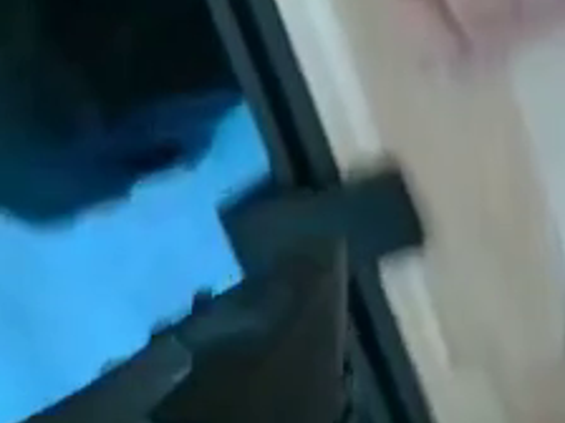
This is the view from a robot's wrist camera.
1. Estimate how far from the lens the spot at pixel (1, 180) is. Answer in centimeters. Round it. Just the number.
49
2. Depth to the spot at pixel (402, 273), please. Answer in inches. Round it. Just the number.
9
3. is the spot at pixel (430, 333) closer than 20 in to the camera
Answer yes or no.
yes
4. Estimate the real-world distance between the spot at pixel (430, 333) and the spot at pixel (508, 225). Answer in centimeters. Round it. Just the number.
4
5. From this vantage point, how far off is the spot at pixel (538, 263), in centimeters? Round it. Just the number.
21
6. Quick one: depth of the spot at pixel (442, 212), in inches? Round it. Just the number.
9
